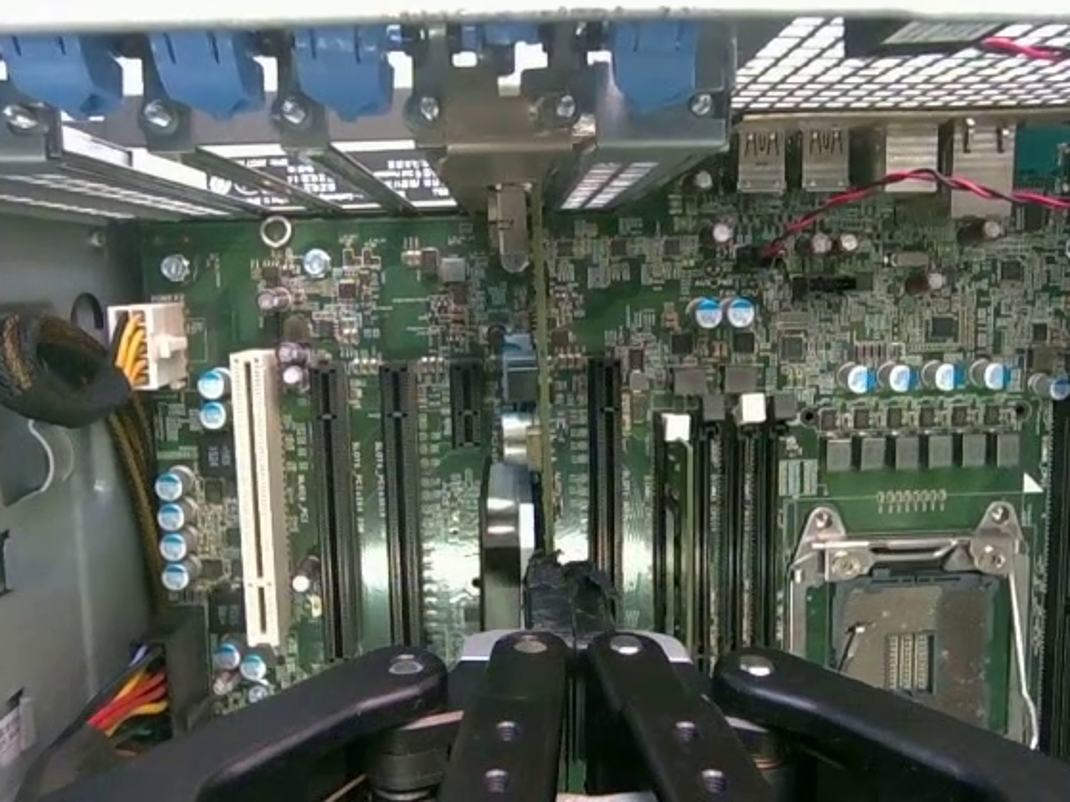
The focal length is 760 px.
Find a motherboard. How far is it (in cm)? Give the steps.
Location: (797, 448)
Edge pixels: (156, 418), (1054, 454)
Size in pixels = √((1054 − 156)² + (454 − 418)²) = 899 px
Actual size ≈ 27.5 cm
Depth = focal length × actual size ÷ size in pixels = 760 × 27.5 ÷ 899 = 23.2 cm
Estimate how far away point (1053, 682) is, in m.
0.236
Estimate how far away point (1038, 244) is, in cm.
22.6
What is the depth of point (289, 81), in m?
0.110
